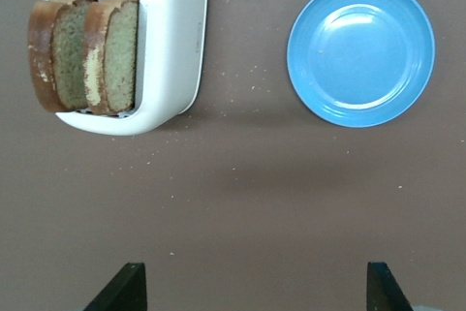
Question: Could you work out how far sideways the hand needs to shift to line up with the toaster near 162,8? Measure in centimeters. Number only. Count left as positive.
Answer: +10.7

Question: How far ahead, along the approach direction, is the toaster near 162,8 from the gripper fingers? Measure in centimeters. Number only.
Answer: 21.8

